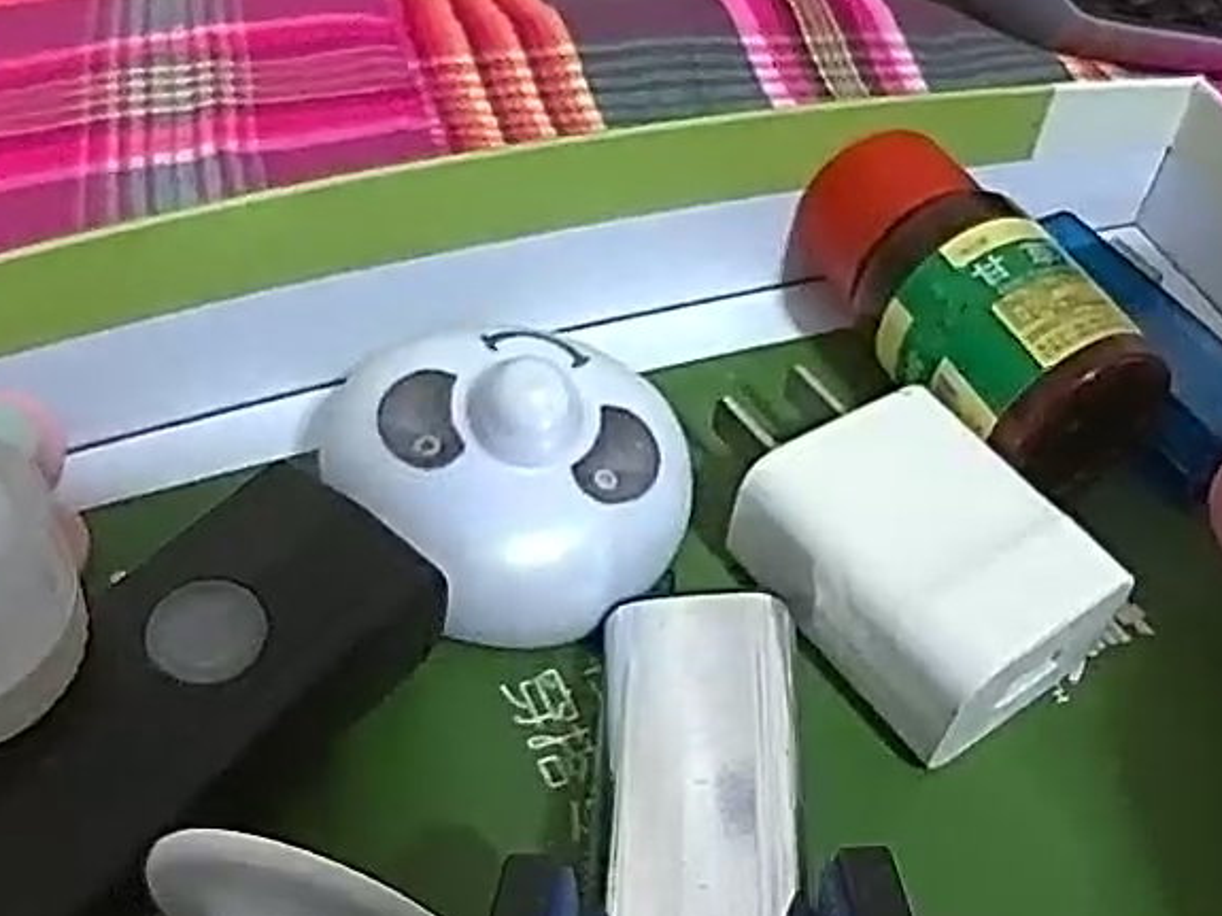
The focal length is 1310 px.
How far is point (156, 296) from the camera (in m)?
0.152
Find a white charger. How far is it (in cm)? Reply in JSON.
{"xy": [904, 543], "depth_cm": 15.0}
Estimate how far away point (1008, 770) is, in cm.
15.6
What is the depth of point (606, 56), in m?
0.249
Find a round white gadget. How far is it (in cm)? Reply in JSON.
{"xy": [528, 466], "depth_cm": 14.6}
